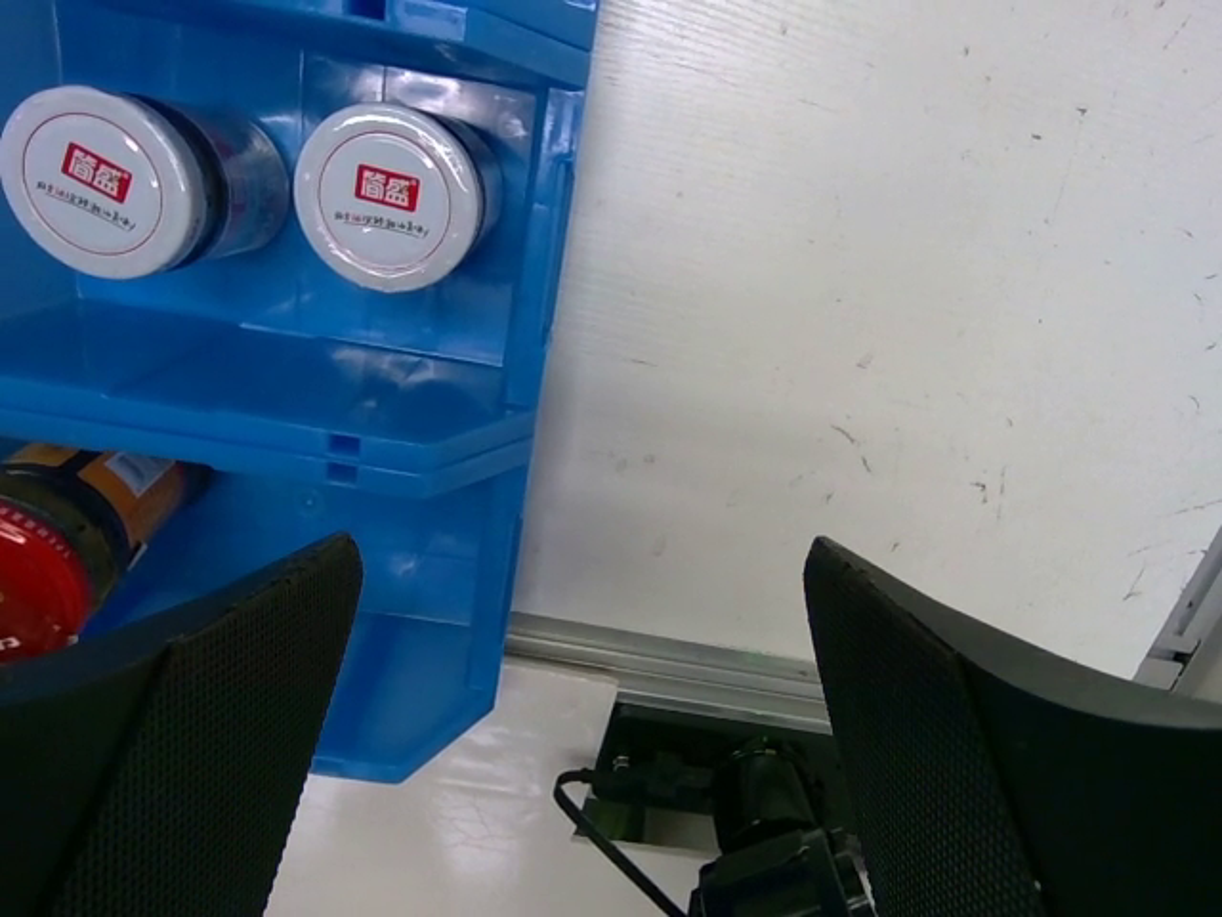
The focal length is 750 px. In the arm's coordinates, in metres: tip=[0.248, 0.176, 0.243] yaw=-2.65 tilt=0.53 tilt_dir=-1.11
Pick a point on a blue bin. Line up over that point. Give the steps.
Blue bin: pixel (371, 415)
Going straight down, the gripper lands at: (592, 335)
Error right in the image ≈ -0.084 m
Error up in the image ≈ -0.014 m
Image right, in the arm's axes = (cos(yaw), sin(yaw)) = (cos(-2.65), sin(-2.65)) = (-0.882, -0.472)
Image up, in the arm's axes = (-sin(yaw), cos(yaw)) = (0.472, -0.882)
Move = error right · image right + error up · image up = -0.084 · (-0.882, -0.472) + (-0.014) · (0.472, -0.882) = (0.067, 0.052) m
Target = tip + move = (0.248, 0.176) + (0.067, 0.052) = (0.315, 0.228) m
Length of the move = √(0.067² + 0.052²) = 0.085 m
Lined up before moving (within 0.02 m)? 0.085 ≥ 0.02, so no
